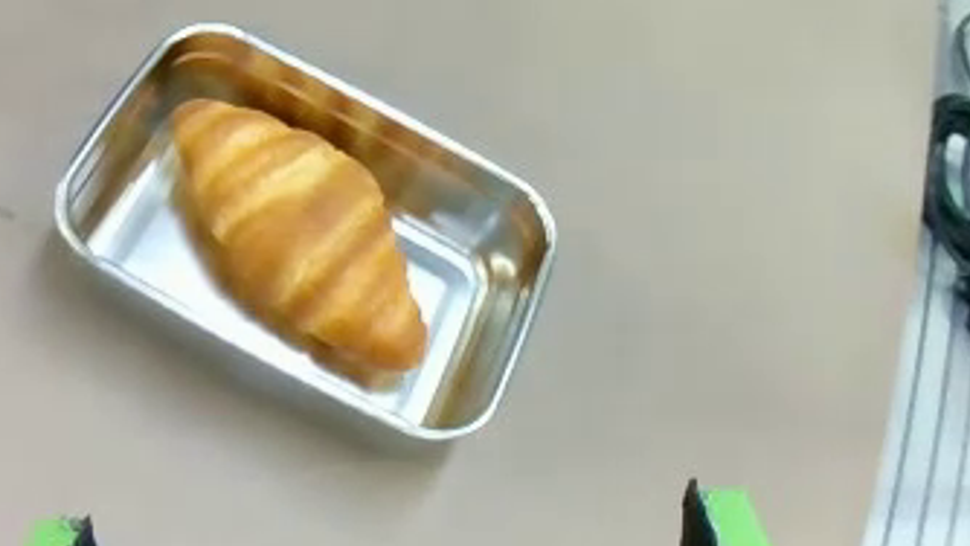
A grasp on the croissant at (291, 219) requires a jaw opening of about 7 centimeters.
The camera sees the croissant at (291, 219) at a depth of 42 centimeters.
